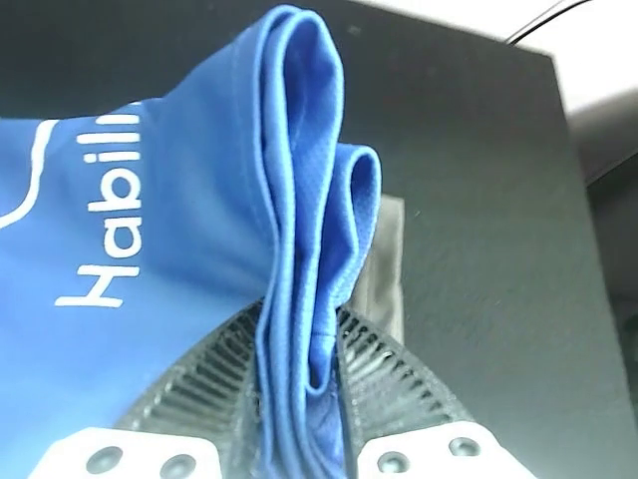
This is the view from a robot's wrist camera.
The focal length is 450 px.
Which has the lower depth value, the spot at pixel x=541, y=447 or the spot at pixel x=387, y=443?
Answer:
The spot at pixel x=387, y=443.
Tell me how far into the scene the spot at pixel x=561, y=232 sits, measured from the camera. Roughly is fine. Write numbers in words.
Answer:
Thirty-six centimetres.
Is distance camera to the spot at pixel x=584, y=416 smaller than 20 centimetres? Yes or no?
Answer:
No.
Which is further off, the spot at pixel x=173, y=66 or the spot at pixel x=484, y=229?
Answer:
The spot at pixel x=484, y=229.
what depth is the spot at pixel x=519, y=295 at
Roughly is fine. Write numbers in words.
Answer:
Thirty-three centimetres.
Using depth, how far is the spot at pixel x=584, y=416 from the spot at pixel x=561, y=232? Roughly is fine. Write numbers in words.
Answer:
Fourteen centimetres.
